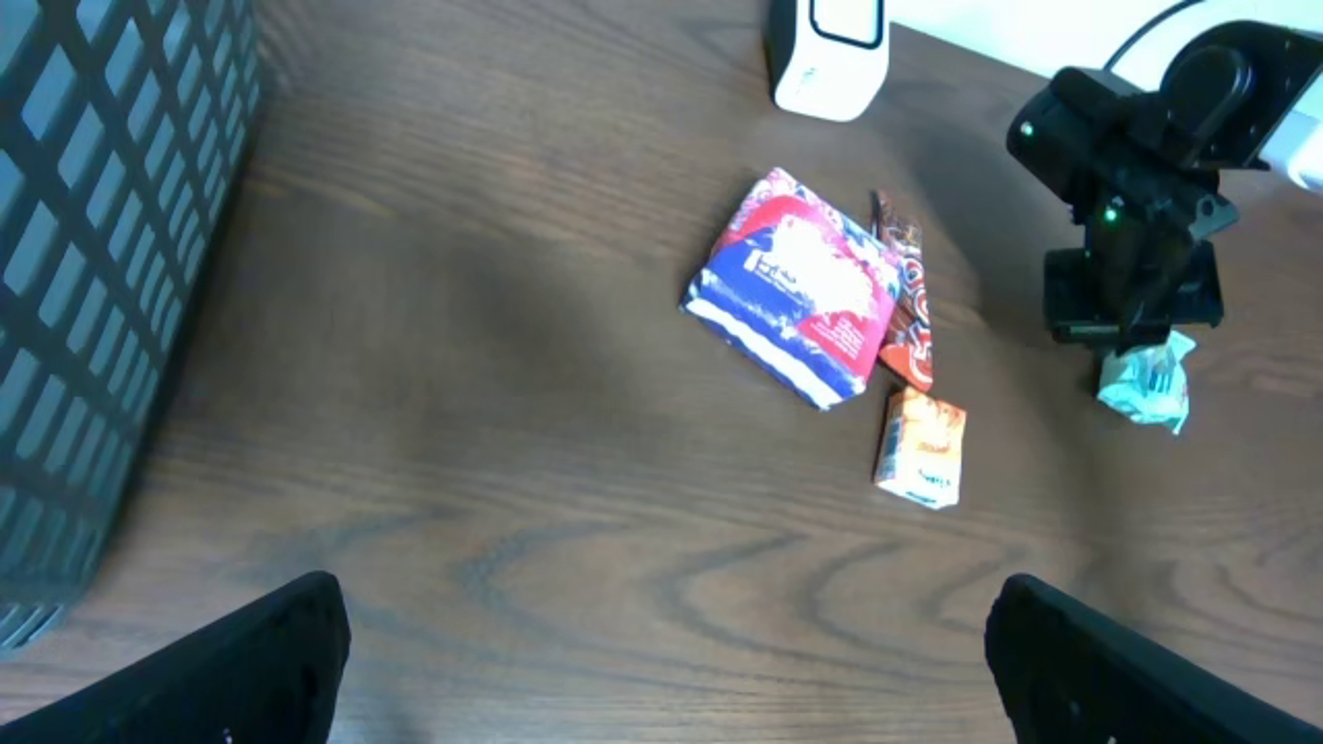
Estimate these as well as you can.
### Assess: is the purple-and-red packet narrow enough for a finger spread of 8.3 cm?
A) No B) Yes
A

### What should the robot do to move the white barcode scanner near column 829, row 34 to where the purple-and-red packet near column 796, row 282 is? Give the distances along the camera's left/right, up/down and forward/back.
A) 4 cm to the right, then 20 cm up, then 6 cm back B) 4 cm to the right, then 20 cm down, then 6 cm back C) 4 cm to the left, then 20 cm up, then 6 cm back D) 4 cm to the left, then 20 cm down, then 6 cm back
D

